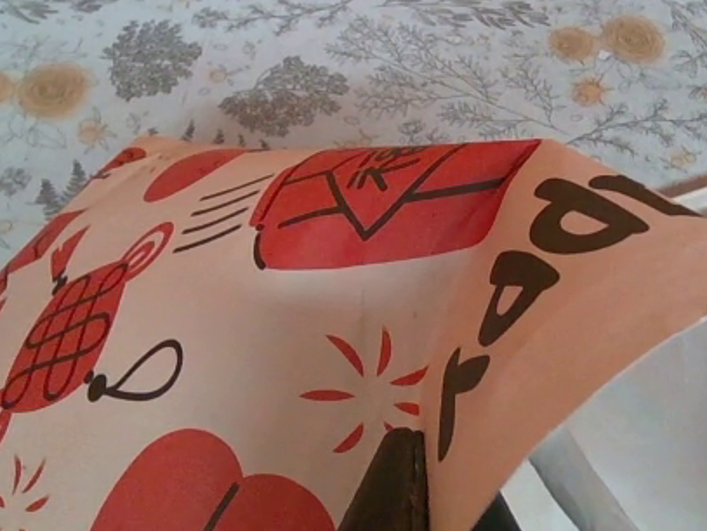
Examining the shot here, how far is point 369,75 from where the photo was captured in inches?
16.00

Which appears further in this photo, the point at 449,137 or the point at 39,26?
the point at 39,26

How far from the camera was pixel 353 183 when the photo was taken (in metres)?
0.167

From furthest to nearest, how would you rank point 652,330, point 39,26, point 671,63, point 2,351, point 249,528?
point 39,26
point 671,63
point 2,351
point 249,528
point 652,330

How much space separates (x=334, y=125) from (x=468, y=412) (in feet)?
1.052

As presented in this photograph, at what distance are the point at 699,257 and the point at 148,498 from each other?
0.381 ft

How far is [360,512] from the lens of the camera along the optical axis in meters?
0.071

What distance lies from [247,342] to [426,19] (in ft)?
1.071

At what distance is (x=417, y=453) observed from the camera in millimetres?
84

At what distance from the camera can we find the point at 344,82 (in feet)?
1.330

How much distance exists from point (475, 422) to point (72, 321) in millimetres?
137

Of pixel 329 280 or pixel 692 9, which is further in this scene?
pixel 692 9

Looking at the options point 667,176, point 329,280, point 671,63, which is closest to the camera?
point 329,280

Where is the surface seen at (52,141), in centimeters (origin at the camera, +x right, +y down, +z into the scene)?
(-17.0, -7.1, 39.6)

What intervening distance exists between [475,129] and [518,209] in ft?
0.918

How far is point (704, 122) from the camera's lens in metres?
0.382

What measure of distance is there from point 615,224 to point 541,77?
33.1cm

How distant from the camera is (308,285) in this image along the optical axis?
158 millimetres

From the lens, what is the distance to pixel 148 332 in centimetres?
17.1

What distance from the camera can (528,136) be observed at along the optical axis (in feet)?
1.258

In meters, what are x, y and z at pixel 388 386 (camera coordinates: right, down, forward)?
(0.007, 0.024, 0.135)

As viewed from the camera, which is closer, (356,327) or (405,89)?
(356,327)

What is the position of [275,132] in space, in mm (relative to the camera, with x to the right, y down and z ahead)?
(-44, -77, 392)
